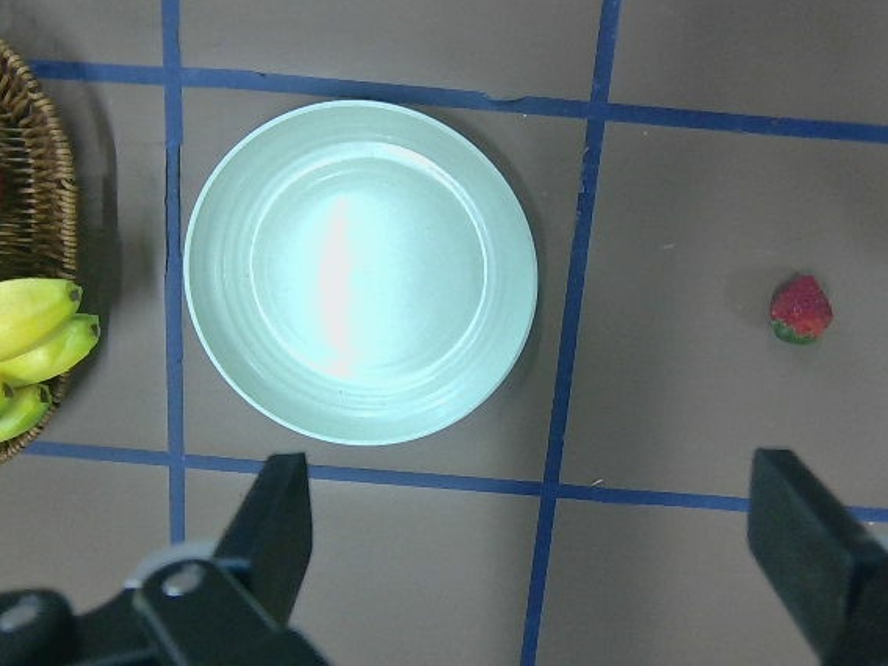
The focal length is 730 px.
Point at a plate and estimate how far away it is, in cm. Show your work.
Position in the image: (360, 257)
Edges: (185, 272), (536, 272)
Apparent size = 536 - 185 = 351 px
Actual size: about 19.6 cm
Depth = focal length * actual size / apparent size = 730 * 19.6 / 351 = 40.8 cm
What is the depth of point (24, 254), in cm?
42.2
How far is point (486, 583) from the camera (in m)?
0.484
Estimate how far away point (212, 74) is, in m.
0.407
